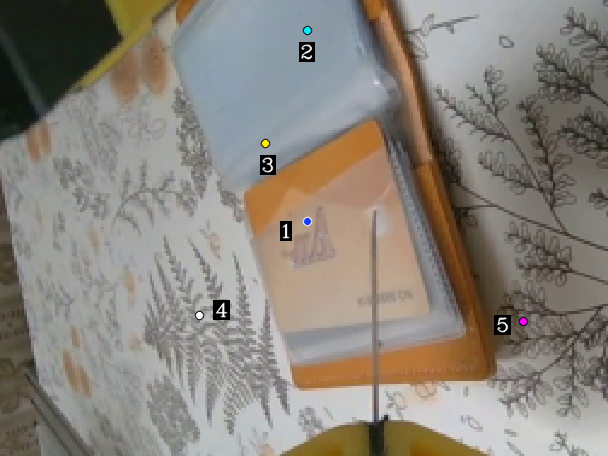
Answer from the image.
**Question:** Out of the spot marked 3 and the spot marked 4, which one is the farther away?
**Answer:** The spot marked 4.

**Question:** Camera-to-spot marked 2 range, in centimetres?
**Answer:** Approximately 18.0 cm.

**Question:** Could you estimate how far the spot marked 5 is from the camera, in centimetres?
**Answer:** Approximately 14.9 cm.

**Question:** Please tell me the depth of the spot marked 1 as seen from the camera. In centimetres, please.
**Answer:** Approximately 19.6 cm.

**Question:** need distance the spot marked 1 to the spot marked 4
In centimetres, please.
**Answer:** Approximately 13.4 cm.

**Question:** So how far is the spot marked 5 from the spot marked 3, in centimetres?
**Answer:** Approximately 10.4 cm.

